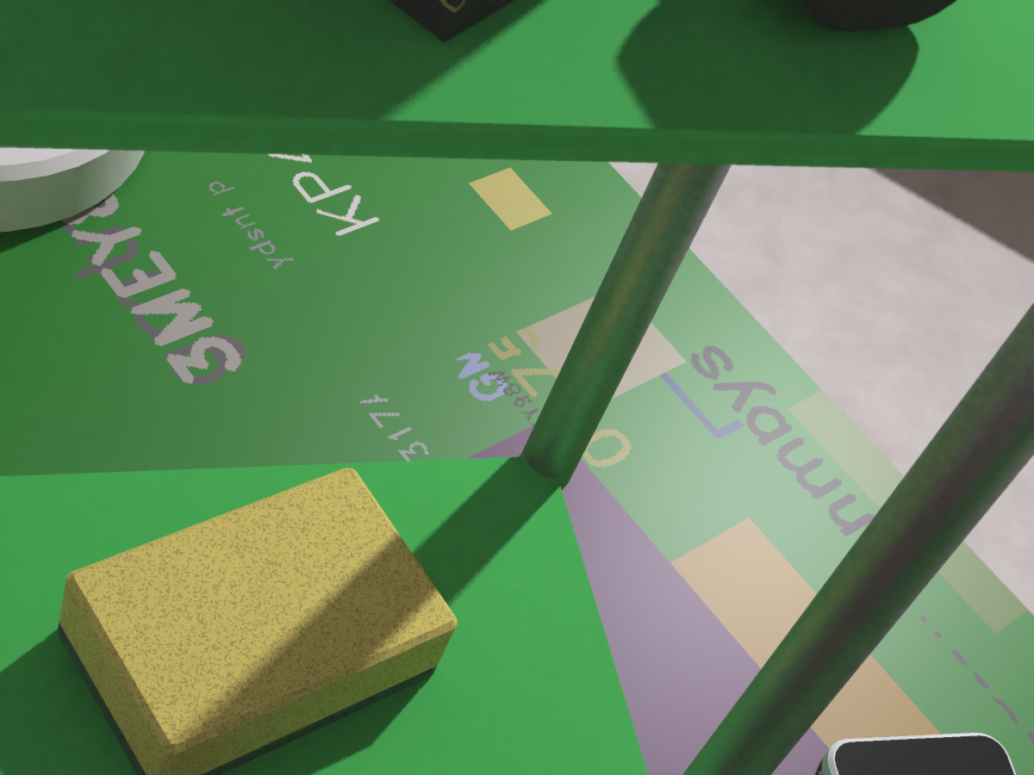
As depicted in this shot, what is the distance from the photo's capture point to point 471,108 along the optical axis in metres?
0.309

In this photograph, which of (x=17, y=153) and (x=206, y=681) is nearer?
(x=206, y=681)

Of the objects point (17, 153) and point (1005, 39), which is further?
point (17, 153)

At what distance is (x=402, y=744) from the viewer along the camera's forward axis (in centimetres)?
59.5

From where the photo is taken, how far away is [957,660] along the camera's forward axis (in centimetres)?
69.1

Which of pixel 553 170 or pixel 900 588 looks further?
pixel 553 170

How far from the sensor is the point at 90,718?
57.1 cm

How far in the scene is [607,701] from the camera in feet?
2.056

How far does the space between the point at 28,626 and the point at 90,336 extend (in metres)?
0.128

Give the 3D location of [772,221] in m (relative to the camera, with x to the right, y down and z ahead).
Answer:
(0.282, -0.183, 2.055)

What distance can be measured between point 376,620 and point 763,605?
167mm

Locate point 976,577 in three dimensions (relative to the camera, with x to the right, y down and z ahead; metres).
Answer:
(0.177, 0.073, 0.719)

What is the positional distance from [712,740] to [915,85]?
0.258 meters

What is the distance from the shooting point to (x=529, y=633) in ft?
2.083

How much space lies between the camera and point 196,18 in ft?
0.997

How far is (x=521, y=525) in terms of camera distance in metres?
0.662

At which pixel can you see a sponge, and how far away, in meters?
(253, 628), 0.567 meters

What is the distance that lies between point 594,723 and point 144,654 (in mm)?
156
